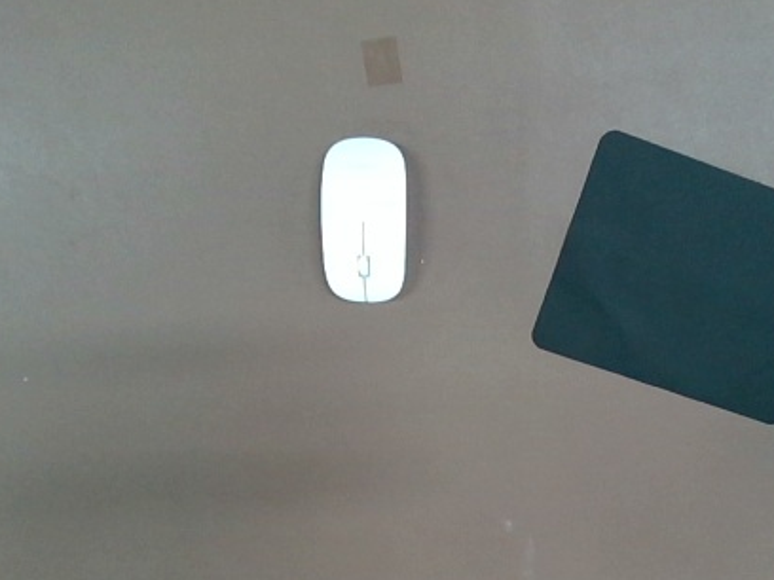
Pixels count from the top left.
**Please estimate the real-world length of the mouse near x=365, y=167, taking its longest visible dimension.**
11.5 centimeters

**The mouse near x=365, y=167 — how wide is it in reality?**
5.8 centimeters

